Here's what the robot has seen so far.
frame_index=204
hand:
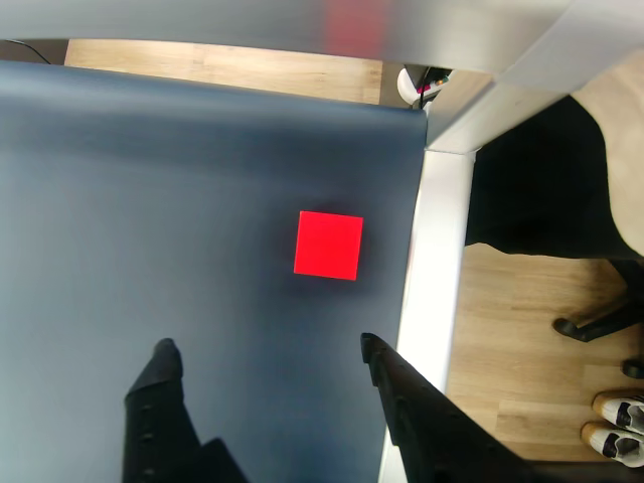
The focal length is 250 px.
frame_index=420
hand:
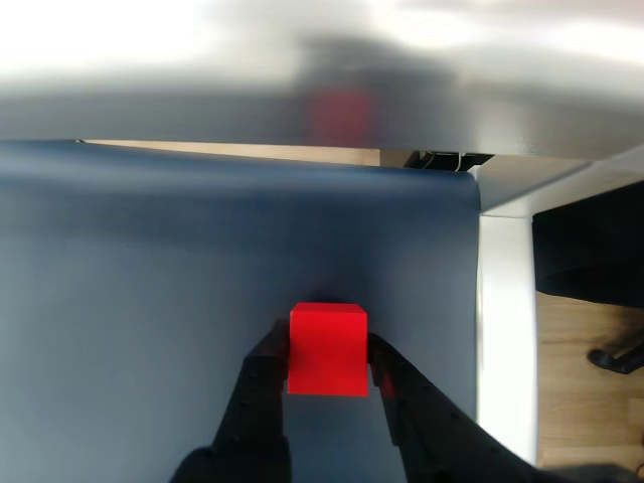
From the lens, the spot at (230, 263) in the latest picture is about 16 centimeters away.
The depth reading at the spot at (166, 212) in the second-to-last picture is 18 centimeters.
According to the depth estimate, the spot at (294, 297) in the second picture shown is 16 centimeters from the camera.
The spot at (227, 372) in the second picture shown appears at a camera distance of 16 centimeters.
